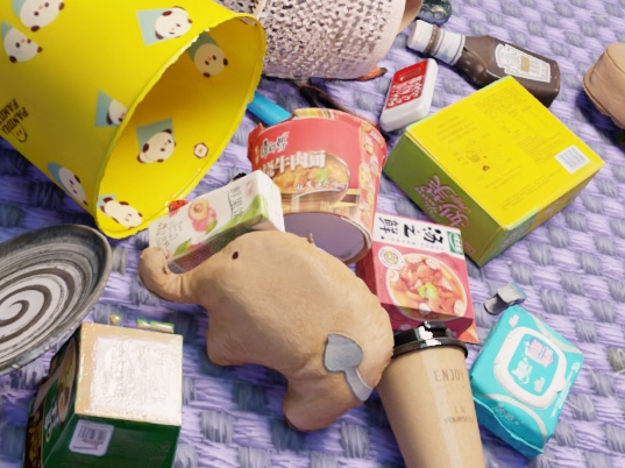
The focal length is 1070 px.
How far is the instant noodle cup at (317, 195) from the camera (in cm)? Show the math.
Edges: (347, 112), (347, 265)
Real span across the view: about 14.5 cm
Span in the image = 265 - 112 = 153 px
Distance from the camera = focal length * real span / span in the image = 1070 * 14.5 / 153 = 101.4 cm
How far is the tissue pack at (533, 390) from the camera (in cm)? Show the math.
Edges: (552, 328), (491, 432)
Real span across the view: about 11.3 cm
Span in the image = sqrt((552 - 491)^2 + (432 - 328)^2) = 121 px
Distance from the camera = focal length * real span / span in the image = 1070 * 11.3 / 121 = 99.9 cm
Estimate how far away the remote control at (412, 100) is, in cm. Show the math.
Edges: (422, 60), (399, 130)
Real span across the view: about 8.4 cm
Span in the image = sqrt((422 - 399)^2 + (130 - 60)^2) = 74 px
Distance from the camera = focal length * real span / span in the image = 1070 * 8.4 / 74 = 121.5 cm
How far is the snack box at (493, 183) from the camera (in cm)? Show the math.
Edges: (434, 112), (546, 220)
Real span across the view: about 17.2 cm
Span in the image = sqrt((546 - 434)^2 + (220 - 112)^2) = 156 px
Distance from the camera = focal length * real span / span in the image = 1070 * 17.2 / 156 = 118.0 cm
